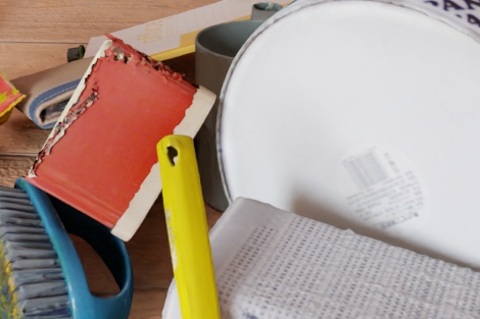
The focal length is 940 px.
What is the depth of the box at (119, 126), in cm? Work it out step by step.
Endpoints: (164, 64), (76, 210)
True span ≈ 9.4 cm
Span in the image = √((164 − 76)² + (210 − 64)²) = 170 px
Depth = focal length × true span / span in the image = 940 × 9.4 / 170 = 52.0 cm
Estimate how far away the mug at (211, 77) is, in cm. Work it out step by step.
Endpoints: (264, 2), (208, 206)
True span ≈ 13.6 cm
Span in the image = √((264 − 208)² + (206 − 2)²) = 212 px
Depth = focal length × true span / span in the image = 940 × 13.6 / 212 = 60.3 cm
